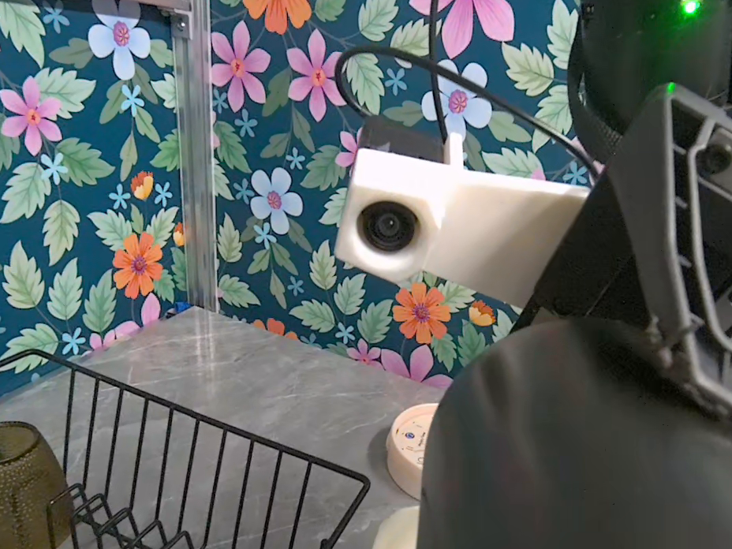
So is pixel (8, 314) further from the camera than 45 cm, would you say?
Yep

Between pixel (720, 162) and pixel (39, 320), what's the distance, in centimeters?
About 73.4 cm

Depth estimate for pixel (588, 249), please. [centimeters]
About 15.8 cm

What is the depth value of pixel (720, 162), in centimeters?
About 12.7 cm

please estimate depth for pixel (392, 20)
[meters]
About 0.689 m

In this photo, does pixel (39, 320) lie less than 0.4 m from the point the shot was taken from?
Nope

